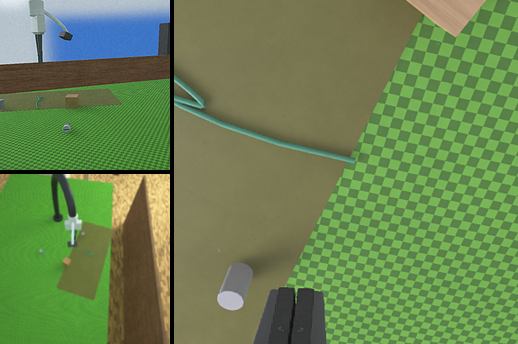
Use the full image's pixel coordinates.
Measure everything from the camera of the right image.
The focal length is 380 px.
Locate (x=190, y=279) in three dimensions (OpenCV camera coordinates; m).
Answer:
(-0.148, 0.103, 0.360)

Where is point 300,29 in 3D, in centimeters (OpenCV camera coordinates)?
(-3.0, -9.5, 25.4)

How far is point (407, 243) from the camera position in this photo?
33.8cm

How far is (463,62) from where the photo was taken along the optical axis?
0.265 m

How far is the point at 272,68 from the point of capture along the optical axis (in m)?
0.266

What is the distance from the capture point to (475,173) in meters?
0.305

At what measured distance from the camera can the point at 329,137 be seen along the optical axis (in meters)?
0.291

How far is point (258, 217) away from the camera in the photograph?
326 millimetres

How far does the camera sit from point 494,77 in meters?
0.270

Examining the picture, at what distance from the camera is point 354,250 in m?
0.342

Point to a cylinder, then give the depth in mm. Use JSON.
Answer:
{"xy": [235, 286], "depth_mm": 323}
